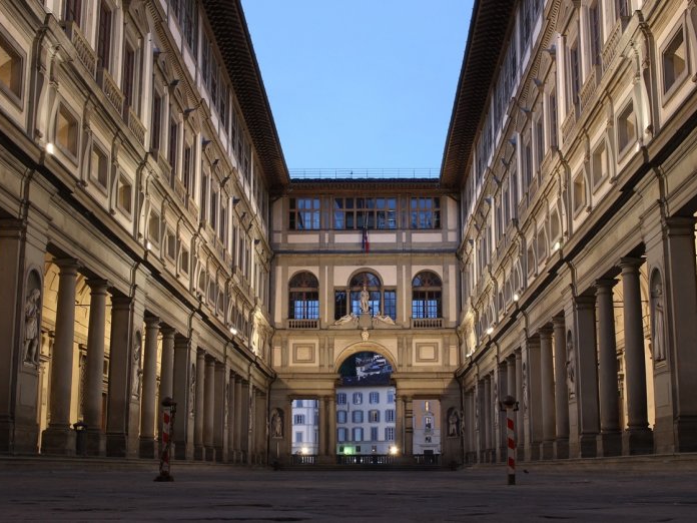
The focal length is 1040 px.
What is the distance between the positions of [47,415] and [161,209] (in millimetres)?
9814

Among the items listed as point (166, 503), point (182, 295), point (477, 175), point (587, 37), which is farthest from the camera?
point (477, 175)

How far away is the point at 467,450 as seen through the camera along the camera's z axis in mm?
64557

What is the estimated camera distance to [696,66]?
21.8 m

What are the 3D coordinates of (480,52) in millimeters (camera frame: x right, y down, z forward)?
(6180, -9797, 48912)

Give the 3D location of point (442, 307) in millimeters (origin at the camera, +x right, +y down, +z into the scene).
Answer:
(6141, 2988, 68382)

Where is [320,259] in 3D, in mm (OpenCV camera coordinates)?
(-1816, -99, 68896)

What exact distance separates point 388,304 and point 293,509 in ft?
201

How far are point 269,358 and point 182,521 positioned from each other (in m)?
62.6

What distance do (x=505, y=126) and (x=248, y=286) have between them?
64.8 ft

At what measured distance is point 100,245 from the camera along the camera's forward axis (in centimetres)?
3051

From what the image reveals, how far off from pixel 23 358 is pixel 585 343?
17.5 m

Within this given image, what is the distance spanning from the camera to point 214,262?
4872 centimetres

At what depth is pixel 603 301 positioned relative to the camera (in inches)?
1214

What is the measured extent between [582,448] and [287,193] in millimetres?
40881

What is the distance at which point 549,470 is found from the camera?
34.5 meters

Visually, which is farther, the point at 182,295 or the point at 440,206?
the point at 440,206

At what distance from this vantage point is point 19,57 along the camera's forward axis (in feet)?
79.0

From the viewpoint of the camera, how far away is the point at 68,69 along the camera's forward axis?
88.0 ft

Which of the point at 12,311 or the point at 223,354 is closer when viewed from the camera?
the point at 12,311

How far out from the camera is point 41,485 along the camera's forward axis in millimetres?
13829

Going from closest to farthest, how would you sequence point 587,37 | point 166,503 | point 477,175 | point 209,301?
point 166,503, point 587,37, point 209,301, point 477,175
